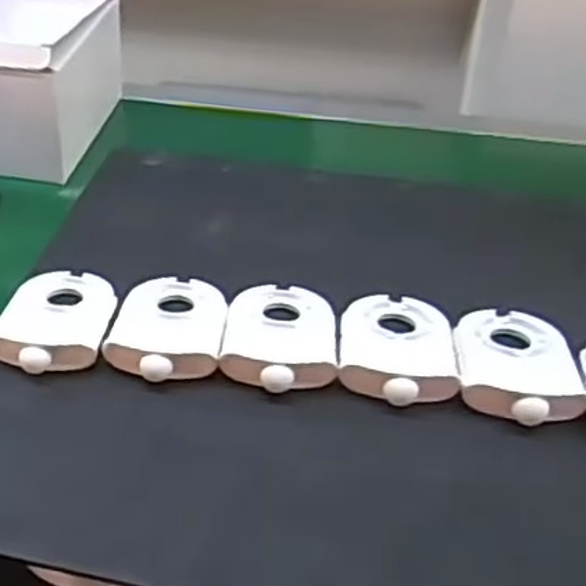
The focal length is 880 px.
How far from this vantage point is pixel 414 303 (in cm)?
50.3

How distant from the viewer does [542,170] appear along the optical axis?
860 millimetres

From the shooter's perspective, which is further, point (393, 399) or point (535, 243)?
point (535, 243)

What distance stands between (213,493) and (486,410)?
143 millimetres

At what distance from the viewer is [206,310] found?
48.2 centimetres

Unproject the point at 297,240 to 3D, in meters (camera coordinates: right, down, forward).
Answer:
(0.002, -0.032, 0.553)

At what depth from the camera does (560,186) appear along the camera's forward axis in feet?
2.784

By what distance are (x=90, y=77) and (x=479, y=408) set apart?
21.69 inches

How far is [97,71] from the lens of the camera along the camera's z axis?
85.1 centimetres

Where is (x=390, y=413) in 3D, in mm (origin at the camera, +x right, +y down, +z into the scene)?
(47, 59, 438)

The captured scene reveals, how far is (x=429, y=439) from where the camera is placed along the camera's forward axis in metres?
0.425

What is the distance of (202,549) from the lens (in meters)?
0.368

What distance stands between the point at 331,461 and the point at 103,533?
4.32 inches

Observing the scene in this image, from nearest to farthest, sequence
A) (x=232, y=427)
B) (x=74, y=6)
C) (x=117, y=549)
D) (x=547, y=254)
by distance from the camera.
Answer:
(x=117, y=549) → (x=232, y=427) → (x=547, y=254) → (x=74, y=6)

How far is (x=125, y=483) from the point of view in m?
0.389

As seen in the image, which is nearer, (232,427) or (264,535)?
(264,535)

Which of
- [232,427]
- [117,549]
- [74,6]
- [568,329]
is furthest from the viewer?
[74,6]

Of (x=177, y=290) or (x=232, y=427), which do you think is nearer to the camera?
(x=232, y=427)

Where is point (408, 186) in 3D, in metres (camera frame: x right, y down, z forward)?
(0.076, -0.071, 0.609)

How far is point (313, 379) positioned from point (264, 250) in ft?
0.405

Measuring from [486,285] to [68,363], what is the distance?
245mm

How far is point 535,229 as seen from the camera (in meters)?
0.593

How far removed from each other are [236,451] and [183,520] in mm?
44
